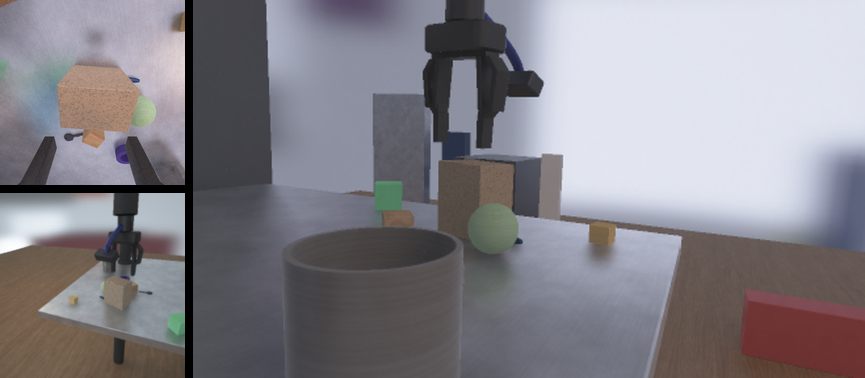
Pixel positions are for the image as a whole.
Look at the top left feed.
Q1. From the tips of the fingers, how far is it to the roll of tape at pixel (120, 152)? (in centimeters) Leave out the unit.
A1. 19.4

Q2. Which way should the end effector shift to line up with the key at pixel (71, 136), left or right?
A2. left

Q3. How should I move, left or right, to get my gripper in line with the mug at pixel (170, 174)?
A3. right

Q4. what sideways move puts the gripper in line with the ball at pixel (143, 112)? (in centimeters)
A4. 8.0 to the right

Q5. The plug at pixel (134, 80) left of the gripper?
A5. no

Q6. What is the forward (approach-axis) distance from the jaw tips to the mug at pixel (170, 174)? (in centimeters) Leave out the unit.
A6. 7.2

